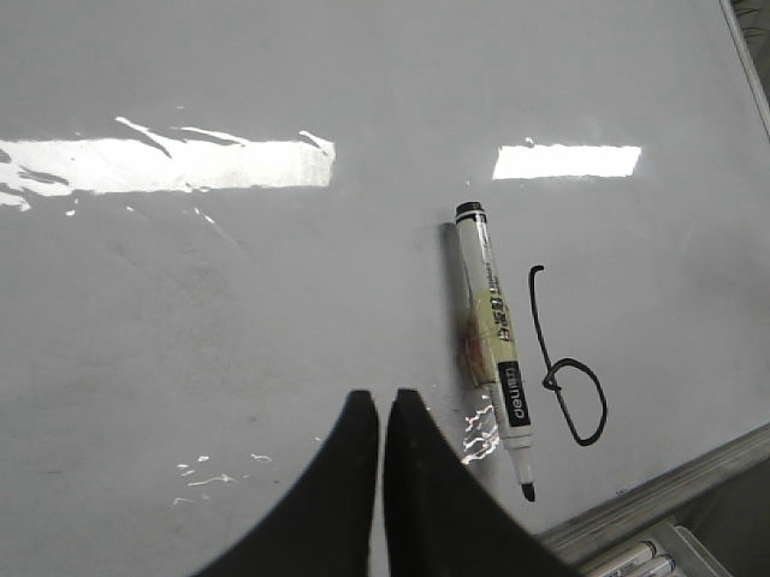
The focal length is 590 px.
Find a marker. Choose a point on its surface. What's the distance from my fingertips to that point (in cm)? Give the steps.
Where the fingertips would meet: pixel (383, 433), depth ≈ 11.6 cm
Marker: pixel (493, 360), depth ≈ 26.4 cm
Forward = object depth - fingertip depth = 26.4 - 11.6 = 14.8 cm
Right of the fingertips ≈ 4.9 cm
Down from the fingertips ≈ 1.0 cm
Total distance = sqrt(forward^2 + right^2 + down^2) = sqrt(14.8^2 + 4.9^2 + 1.0^2) = 15.6 cm
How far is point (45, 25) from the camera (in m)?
0.22
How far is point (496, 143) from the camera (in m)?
0.33
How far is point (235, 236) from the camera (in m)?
0.23
